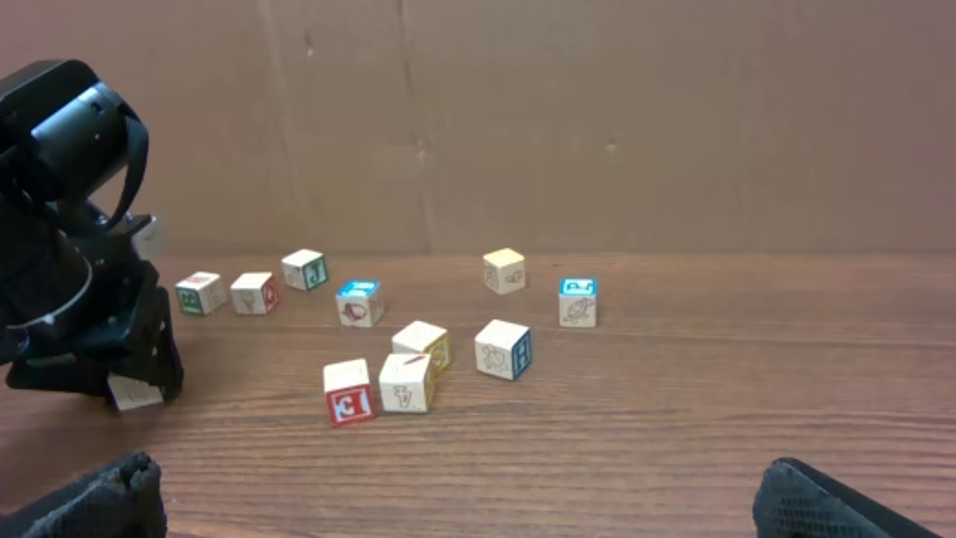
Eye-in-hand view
Query: Which direction, left or right in the image, do you nudge the red-edged cube at [345, 377] to move it nearer the white cube at [505, 336]?
Result: right
Query: Measuring horizontal pixel position from the image's left edge, is the white cube at [505, 336] farther from that edge than the red-edged cube at [345, 377]?
Result: yes
